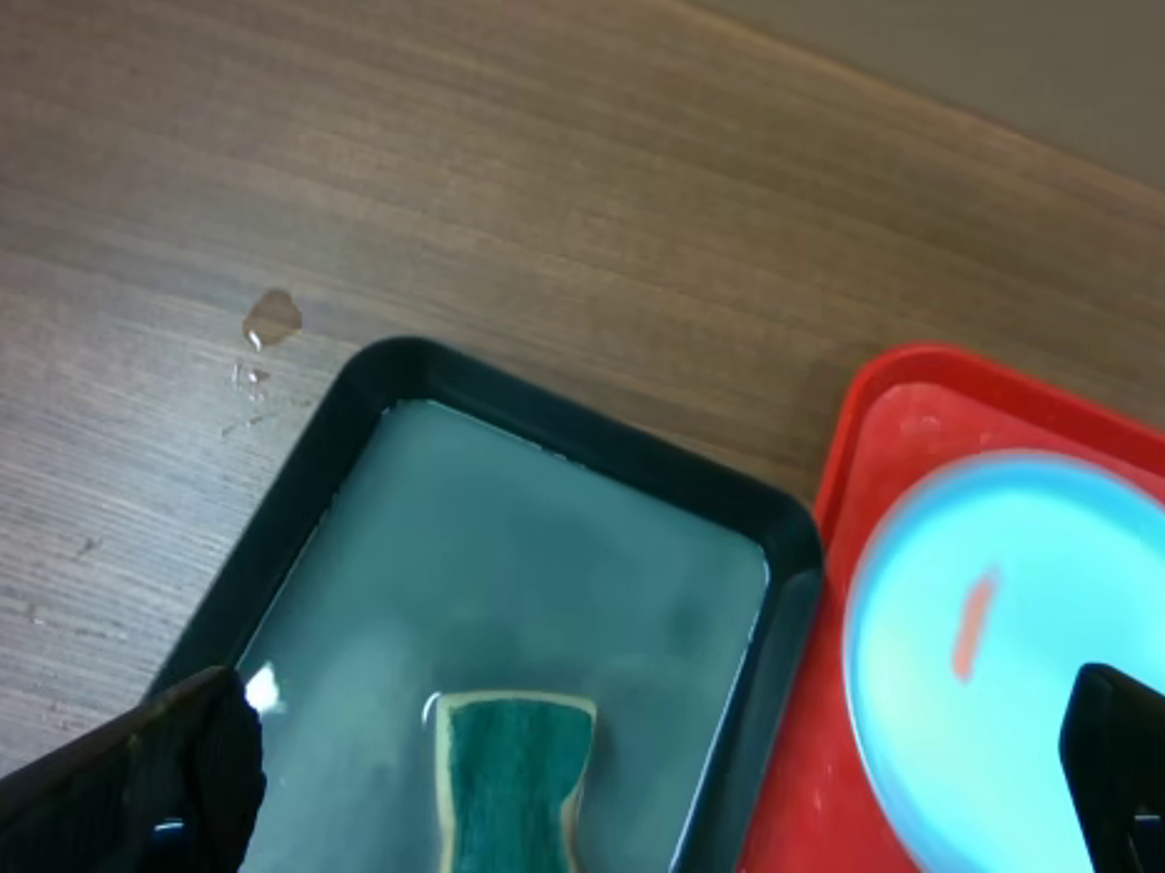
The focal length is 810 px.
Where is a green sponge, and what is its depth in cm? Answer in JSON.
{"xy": [515, 734], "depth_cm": 26.4}
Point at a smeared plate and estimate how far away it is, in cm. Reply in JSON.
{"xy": [1036, 574], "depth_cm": 34.5}
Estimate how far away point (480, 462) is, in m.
0.322
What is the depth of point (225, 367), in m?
0.318
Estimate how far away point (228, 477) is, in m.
0.303
